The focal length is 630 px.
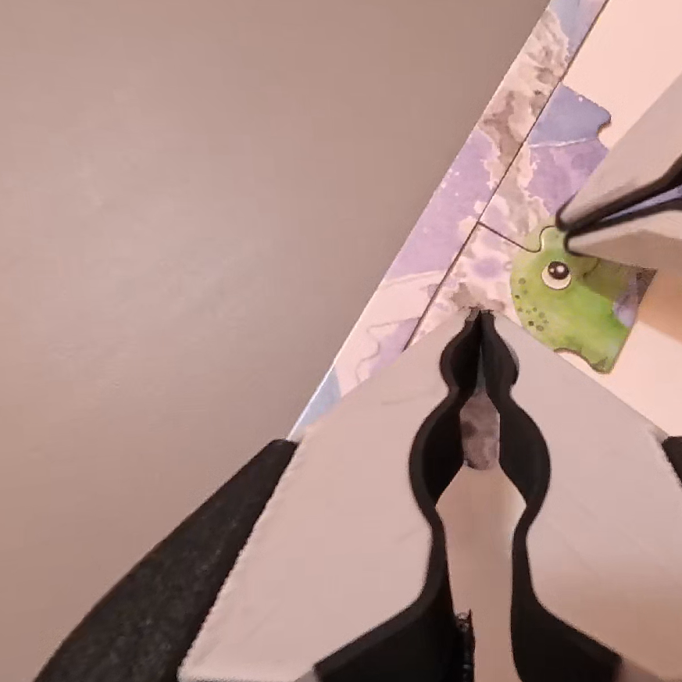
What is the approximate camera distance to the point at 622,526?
2.87 inches

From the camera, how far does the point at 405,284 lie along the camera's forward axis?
0.518 ft

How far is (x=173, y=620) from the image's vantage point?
73 mm

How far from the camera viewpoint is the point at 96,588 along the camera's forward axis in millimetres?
151

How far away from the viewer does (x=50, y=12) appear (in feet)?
0.589

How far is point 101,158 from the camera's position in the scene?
0.171 meters

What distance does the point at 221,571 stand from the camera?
3.08 inches

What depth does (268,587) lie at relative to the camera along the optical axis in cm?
7.5

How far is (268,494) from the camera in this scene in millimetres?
89
